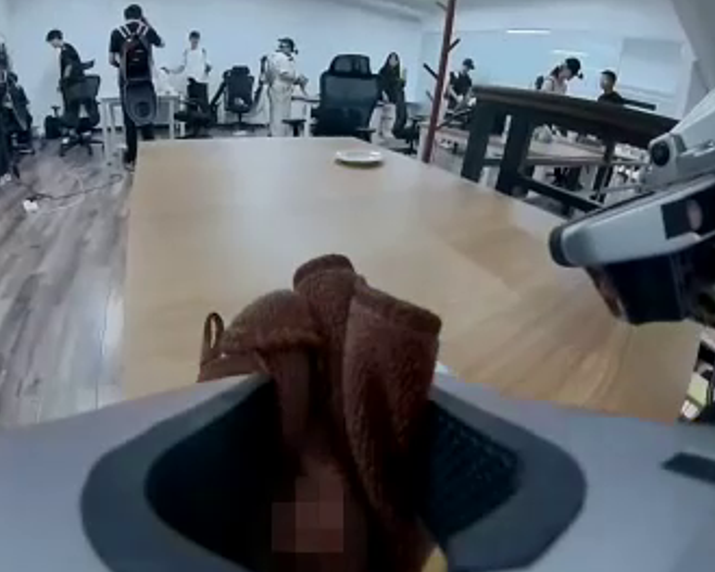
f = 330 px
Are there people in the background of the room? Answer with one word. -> Yes
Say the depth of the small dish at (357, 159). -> Somewhere near 0.823 m.
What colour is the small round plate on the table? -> The plate is white.
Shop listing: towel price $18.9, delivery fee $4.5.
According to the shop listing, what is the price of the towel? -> The towel costs $18.9.
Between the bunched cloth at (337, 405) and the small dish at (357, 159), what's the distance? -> About 0.807 m, straight-line.
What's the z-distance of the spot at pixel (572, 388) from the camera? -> I'd say 0.264 m.
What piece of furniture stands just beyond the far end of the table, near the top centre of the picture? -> It is an office chair.
